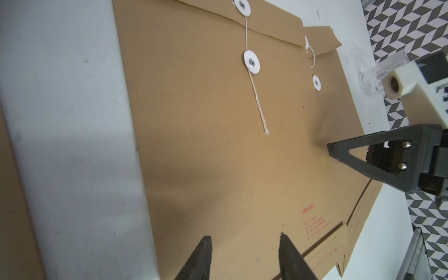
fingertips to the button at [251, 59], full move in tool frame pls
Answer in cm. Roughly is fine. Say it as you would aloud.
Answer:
right by two centimetres, up by nine centimetres, forward by fifteen centimetres
